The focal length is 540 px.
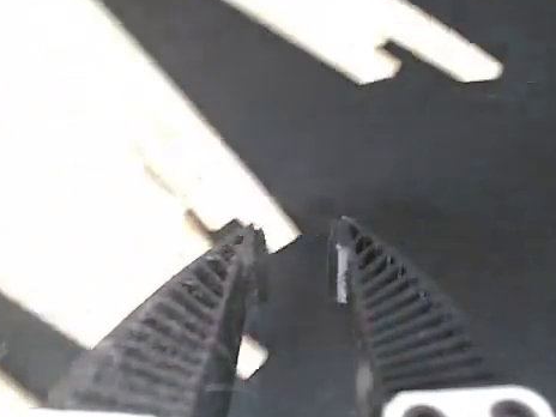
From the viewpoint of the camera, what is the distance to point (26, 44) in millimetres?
137

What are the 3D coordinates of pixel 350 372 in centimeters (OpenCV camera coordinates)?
(2.0, 4.4, 15.0)

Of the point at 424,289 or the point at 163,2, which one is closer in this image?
the point at 424,289

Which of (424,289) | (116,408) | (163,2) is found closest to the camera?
(116,408)

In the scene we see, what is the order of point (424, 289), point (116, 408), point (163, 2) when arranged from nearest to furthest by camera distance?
point (116, 408)
point (424, 289)
point (163, 2)

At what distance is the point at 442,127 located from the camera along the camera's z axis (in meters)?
0.14

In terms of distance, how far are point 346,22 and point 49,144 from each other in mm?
82

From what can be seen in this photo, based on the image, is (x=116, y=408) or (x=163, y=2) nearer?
(x=116, y=408)

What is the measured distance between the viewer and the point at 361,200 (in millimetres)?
144

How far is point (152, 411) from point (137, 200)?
70mm

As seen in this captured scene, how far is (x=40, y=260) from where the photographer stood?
0.14 metres

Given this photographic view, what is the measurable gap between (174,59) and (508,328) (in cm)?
11.5

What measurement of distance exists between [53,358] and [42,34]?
83 millimetres

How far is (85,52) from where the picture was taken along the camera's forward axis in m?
0.14

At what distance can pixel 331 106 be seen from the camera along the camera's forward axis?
0.459 ft

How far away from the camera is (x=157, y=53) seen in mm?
138

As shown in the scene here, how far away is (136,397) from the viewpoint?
8.6cm

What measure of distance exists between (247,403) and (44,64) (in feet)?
0.34

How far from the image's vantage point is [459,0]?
0.14 meters

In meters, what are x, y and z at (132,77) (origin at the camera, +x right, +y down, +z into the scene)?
(-0.037, -0.033, 0.138)

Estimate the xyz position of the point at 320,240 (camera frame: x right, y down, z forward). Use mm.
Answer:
(11, 8, 145)

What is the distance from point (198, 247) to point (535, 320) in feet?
0.31

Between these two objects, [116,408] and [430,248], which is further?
[430,248]
